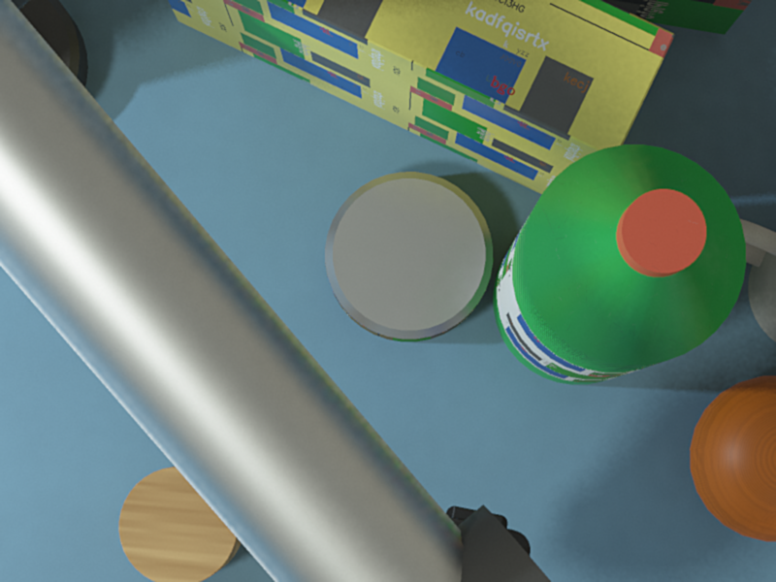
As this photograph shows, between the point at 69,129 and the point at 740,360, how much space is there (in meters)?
0.525

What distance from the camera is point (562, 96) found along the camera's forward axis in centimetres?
80.5

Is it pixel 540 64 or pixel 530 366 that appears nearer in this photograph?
pixel 540 64

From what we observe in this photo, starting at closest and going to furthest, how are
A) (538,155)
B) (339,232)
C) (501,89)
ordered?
1. (501,89)
2. (538,155)
3. (339,232)

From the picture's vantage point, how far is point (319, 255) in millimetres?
976

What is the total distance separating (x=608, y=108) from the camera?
0.804 meters

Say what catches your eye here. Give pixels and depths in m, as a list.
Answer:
- cylinder (174,531): 0.917 m

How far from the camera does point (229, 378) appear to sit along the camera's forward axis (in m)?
0.535

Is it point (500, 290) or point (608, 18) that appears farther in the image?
point (500, 290)

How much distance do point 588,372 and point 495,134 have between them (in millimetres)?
124

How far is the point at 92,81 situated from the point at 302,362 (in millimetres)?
471

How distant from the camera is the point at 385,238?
94.1 cm

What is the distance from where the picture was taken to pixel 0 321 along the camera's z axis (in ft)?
3.192

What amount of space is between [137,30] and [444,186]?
0.187 metres

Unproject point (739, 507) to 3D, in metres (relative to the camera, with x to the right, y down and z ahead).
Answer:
(0.169, 0.104, 0.902)

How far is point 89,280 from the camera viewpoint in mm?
530

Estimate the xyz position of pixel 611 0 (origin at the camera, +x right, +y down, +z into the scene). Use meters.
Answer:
(0.114, -0.148, 0.954)

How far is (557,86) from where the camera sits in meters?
0.805
